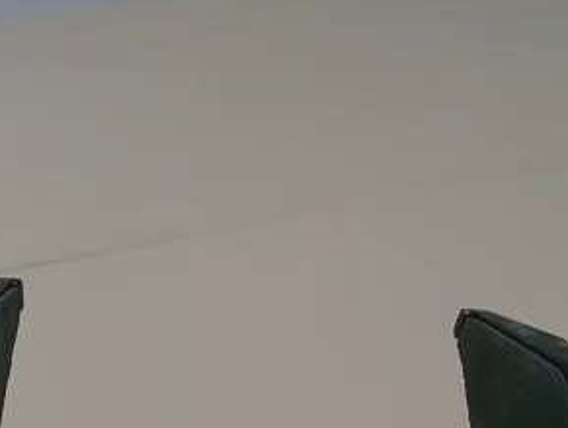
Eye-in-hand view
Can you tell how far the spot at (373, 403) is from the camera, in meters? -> 0.333
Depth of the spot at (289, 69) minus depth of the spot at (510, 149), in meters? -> 0.167
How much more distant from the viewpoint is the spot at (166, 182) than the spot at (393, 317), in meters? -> 0.146
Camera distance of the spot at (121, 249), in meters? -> 0.461
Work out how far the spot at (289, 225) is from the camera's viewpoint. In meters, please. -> 0.467
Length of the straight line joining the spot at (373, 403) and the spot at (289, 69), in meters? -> 0.419
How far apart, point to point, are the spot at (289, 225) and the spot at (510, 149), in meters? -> 0.163
